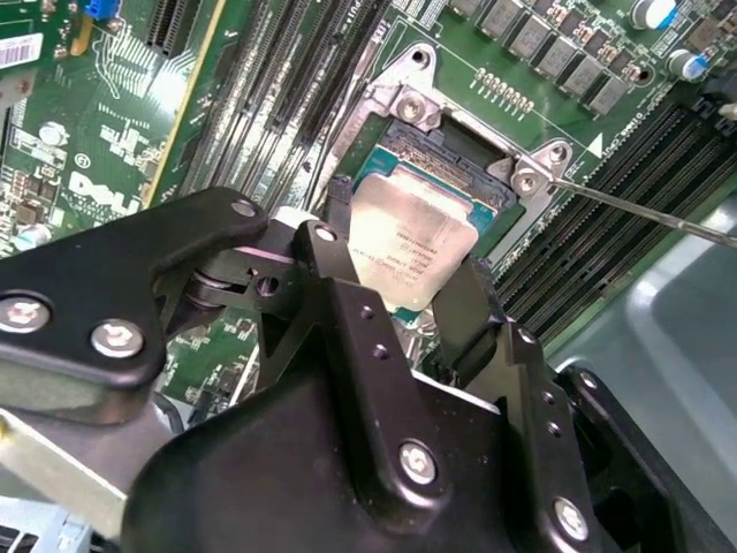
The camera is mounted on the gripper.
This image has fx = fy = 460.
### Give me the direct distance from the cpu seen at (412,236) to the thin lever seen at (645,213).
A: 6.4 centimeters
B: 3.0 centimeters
A

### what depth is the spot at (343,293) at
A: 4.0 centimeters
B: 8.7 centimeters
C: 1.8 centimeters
B

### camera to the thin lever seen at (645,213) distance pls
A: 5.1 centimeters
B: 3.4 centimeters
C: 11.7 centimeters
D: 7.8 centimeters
C

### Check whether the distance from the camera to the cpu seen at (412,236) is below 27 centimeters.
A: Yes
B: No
A

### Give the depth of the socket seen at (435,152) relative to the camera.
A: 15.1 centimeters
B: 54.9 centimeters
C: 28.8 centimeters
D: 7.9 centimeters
A

